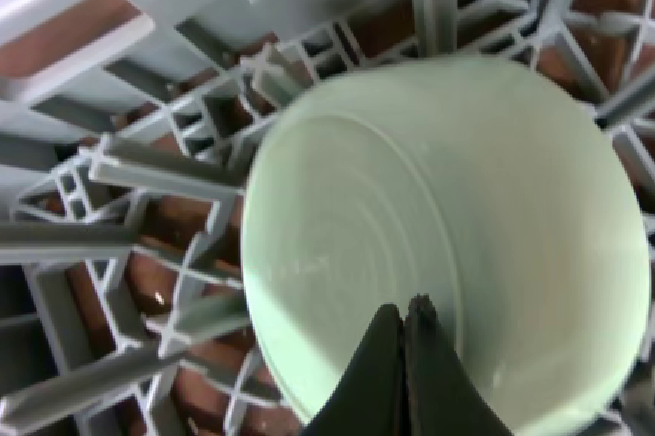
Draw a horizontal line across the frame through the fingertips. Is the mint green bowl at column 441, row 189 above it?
yes
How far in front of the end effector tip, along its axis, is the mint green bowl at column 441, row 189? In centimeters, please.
2.1
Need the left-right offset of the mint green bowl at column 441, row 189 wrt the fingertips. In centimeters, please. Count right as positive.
1.0
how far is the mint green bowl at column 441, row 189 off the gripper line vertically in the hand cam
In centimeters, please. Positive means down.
-2.3
